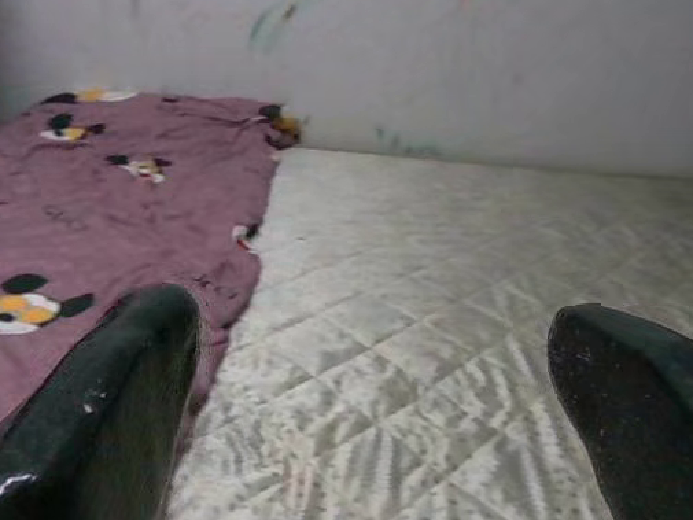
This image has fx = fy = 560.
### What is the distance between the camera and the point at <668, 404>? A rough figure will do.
3 in

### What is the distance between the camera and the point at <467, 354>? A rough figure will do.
28 in

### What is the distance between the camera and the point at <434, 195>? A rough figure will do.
46 in

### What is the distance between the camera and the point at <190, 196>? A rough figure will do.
39 in

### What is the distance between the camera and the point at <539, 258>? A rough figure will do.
38 in

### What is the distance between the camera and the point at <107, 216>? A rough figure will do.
35 in

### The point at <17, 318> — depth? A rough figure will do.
26 in

